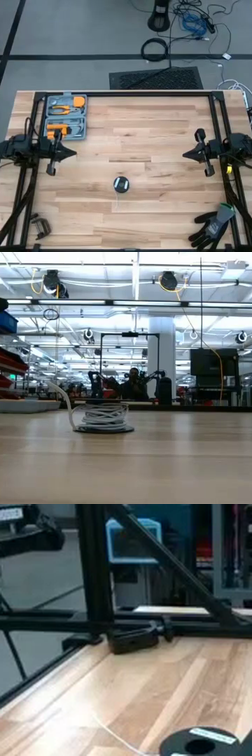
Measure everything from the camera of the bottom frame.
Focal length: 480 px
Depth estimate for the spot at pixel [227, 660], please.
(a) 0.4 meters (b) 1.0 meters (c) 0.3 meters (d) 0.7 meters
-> (d) 0.7 meters
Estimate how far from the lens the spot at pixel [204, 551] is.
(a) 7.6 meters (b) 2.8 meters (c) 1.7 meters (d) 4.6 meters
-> (b) 2.8 meters
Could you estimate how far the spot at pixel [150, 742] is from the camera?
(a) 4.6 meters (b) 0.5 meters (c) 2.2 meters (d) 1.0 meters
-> (b) 0.5 meters
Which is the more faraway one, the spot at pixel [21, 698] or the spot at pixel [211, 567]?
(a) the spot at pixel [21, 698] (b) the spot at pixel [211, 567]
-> (b) the spot at pixel [211, 567]
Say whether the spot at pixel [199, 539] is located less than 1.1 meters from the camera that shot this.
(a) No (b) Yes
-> (a) No
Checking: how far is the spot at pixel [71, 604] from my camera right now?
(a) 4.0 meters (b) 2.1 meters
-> (a) 4.0 meters
